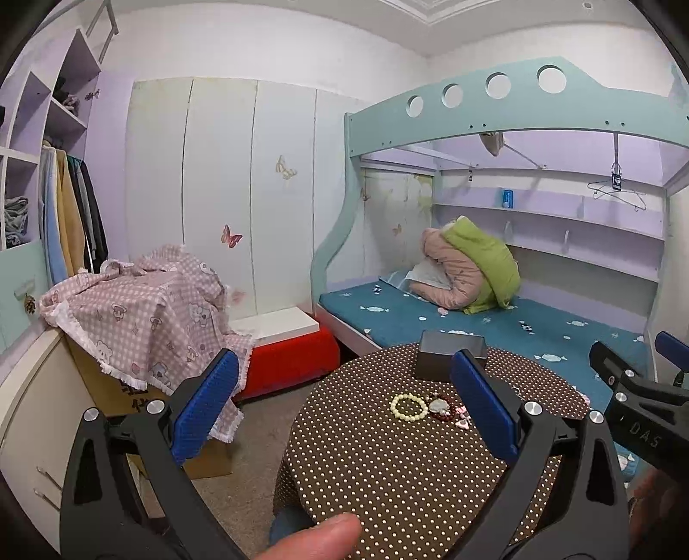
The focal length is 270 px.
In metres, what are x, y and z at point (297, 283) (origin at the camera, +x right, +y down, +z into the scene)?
(-0.307, 0.036, 1.686)

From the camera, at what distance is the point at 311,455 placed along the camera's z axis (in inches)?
12.66

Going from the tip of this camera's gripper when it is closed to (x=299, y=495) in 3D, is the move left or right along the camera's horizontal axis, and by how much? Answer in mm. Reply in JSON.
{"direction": "left", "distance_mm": 59}

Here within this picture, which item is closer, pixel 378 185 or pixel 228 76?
pixel 228 76

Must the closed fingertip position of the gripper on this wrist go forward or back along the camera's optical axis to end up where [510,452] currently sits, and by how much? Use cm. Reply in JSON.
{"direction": "back", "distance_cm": 7.7}

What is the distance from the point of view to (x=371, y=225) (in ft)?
6.18

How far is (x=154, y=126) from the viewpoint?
97.6 centimetres

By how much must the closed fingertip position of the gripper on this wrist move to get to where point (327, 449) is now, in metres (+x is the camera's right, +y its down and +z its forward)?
(-0.026, 0.223, 0.205)

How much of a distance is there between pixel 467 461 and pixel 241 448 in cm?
110.5

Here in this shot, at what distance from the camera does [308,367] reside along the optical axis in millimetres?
1431

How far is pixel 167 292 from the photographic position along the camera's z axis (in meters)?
0.66

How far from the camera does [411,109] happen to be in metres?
1.15

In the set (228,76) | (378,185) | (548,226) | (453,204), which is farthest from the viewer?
(453,204)

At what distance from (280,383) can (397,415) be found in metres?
1.11

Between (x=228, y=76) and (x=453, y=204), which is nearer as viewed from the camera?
(x=228, y=76)

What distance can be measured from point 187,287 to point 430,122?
1.27 m

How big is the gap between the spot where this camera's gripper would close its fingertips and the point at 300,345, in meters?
1.31

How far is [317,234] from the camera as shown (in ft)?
5.53

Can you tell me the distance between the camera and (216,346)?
1040 millimetres

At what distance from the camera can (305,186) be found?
1.56 m

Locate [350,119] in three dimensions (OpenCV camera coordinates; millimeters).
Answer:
(38, -1053, 1537)

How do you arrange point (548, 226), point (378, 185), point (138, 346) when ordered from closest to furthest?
point (138, 346), point (548, 226), point (378, 185)

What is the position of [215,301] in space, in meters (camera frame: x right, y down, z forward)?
(-0.610, 0.114, 1.138)

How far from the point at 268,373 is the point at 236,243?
748mm

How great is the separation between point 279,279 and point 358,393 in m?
1.25

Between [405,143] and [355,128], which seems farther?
[355,128]

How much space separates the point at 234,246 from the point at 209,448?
1.07 meters
